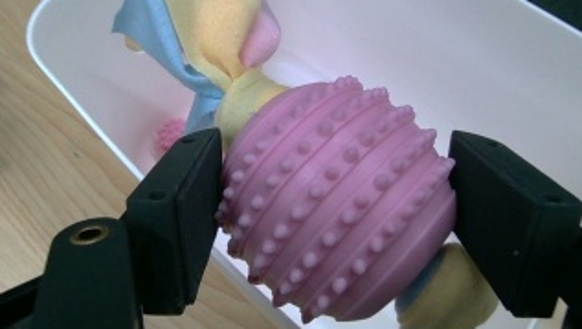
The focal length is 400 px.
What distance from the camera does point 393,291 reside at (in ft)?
0.273

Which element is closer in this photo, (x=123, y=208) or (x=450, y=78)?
(x=450, y=78)

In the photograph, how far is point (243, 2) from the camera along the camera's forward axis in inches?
4.01

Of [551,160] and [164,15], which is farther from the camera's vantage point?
[551,160]

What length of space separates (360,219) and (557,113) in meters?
0.186

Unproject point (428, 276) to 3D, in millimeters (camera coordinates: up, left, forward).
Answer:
(-24, -30, 87)

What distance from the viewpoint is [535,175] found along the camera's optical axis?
75 mm

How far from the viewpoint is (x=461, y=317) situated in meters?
0.087

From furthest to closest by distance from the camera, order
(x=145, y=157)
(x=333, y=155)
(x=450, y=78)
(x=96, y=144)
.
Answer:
(x=96, y=144), (x=145, y=157), (x=450, y=78), (x=333, y=155)

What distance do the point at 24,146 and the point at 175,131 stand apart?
12.8 centimetres

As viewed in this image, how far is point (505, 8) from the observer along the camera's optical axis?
193 mm

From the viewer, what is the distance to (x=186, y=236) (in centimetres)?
7.3

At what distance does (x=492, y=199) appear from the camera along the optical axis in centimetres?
7.8

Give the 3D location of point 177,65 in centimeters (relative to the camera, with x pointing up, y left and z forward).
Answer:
(2.7, 3.0, 10.6)

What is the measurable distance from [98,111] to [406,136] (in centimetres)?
18.3

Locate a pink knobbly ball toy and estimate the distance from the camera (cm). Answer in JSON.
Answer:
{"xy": [336, 199], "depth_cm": 8.0}

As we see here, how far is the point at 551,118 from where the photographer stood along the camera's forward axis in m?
0.212

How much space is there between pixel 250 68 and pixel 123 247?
62 millimetres
